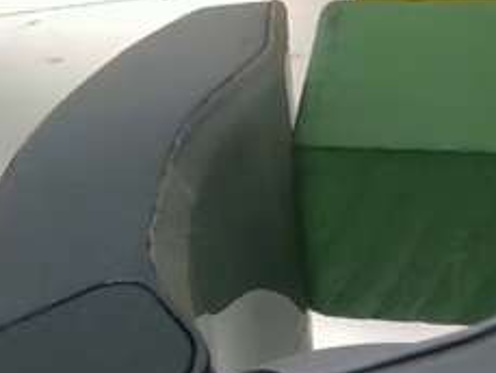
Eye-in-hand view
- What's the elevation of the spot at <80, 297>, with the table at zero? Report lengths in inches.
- 7.7 inches
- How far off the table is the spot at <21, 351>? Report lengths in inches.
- 7.9 inches
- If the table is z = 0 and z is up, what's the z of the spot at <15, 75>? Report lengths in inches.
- 0.0 inches
